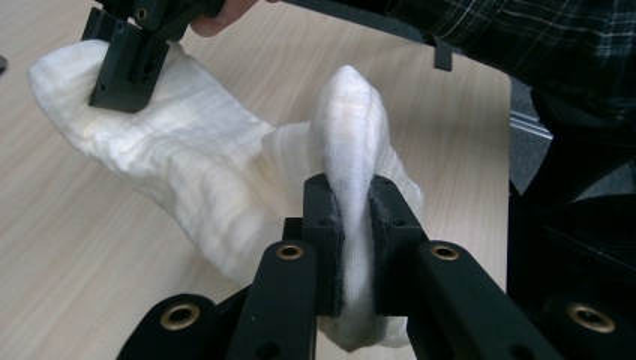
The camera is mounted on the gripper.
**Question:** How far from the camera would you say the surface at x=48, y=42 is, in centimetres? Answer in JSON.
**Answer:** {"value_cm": 34.2}

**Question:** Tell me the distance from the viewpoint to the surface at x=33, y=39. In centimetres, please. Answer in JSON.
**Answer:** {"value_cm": 34.2}

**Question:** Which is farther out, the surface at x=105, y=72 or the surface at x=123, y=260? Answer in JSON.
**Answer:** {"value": "surface at x=123, y=260"}

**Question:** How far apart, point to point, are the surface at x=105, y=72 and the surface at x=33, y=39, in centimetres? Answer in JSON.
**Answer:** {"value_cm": 30.7}

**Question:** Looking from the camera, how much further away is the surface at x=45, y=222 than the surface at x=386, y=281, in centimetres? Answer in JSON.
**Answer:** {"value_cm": 16.4}

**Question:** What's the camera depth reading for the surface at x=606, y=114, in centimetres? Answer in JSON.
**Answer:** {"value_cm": 26.8}

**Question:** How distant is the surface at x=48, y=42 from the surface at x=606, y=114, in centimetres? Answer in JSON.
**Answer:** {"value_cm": 53.8}

